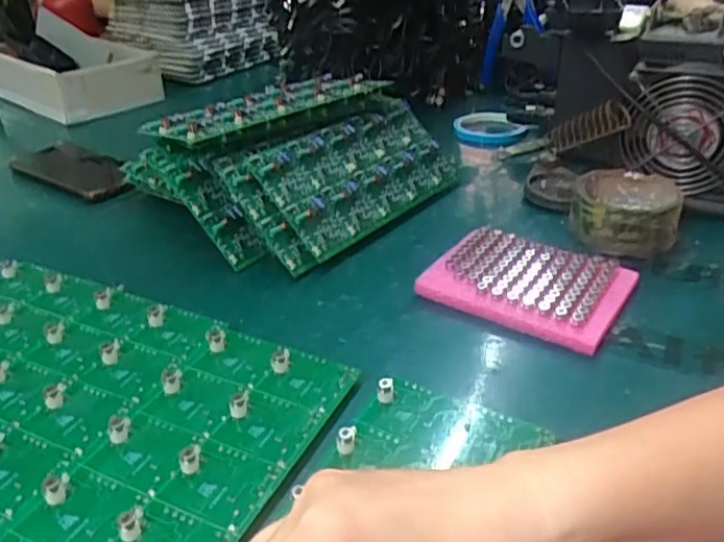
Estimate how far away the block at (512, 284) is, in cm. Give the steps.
Endpoints: (439, 257), (617, 317)
Physical span: about 14.7 cm
Apparent span = sqrt((617 - 439)^2 + (317 - 257)^2) = 188 px
Focal length: about 640 px
Depth = focal length * physical span / apparent span = 640 * 14.7 / 188 = 50.0 cm
